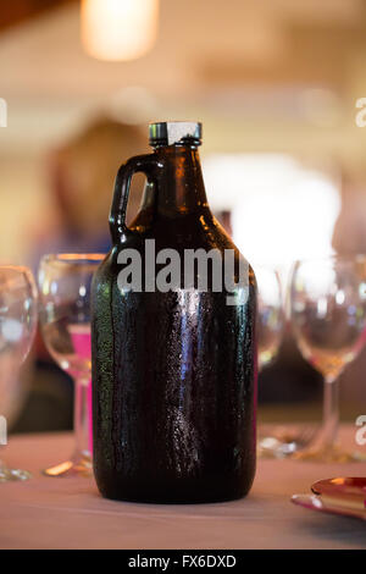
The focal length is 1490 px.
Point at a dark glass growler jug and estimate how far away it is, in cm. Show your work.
Position in the image: (172, 342)
Edge pixels: (165, 122), (176, 500)
Size in pixels = √((176 - 165)² + (500 - 122)²) = 378 px
Physical size ≈ 27.9 cm
Distance = focal length · physical size / size in pixels = 1490 · 27.9 / 378 = 110.0 cm
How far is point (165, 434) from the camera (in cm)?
108.8
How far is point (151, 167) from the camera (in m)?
1.125
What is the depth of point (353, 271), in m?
1.371
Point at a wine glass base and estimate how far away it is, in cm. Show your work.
Position in the image: (72, 467)
Edge pixels: (43, 473), (92, 464)
Size in pixels = √((92 - 43)² + (473 - 464)²) = 50 px
Physical size ≈ 4.2 cm
Distance = focal length · physical size / size in pixels = 1490 · 4.2 / 50 = 125.2 cm
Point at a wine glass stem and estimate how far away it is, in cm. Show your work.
Position in the image: (81, 417)
Edge pixels: (81, 380), (82, 453)
Size in pixels = √((82 - 81)² + (453 - 380)²) = 73 px
Physical size ≈ 6.4 cm
Distance = focal length · physical size / size in pixels = 1490 · 6.4 / 73 = 130.6 cm
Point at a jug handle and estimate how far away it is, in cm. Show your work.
Position in the image: (125, 187)
Edge pixels: (114, 239), (145, 154)
Size in pixels = √((145 - 114)² + (239 - 154)²) = 90 px
Physical size ≈ 6.9 cm
Distance = focal length · physical size / size in pixels = 1490 · 6.9 / 90 = 114.2 cm
